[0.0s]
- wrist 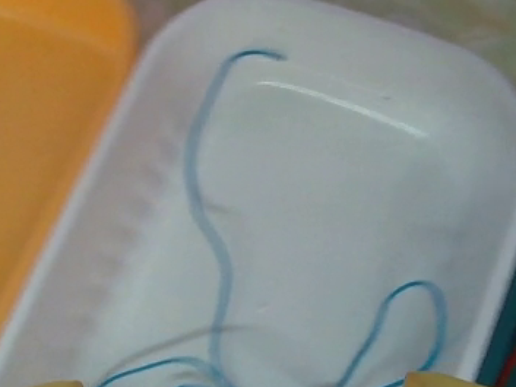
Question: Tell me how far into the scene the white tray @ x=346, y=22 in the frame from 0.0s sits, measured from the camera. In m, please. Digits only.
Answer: 0.236

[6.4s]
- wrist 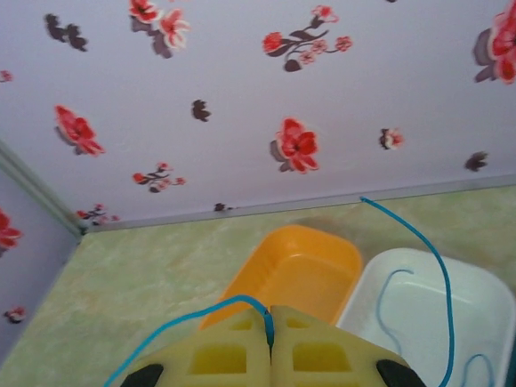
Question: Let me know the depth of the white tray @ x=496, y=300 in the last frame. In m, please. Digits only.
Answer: 0.382

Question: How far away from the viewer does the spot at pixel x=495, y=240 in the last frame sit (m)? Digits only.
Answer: 0.477

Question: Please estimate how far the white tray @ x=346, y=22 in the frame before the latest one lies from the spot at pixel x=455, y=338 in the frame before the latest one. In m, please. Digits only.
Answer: 0.131

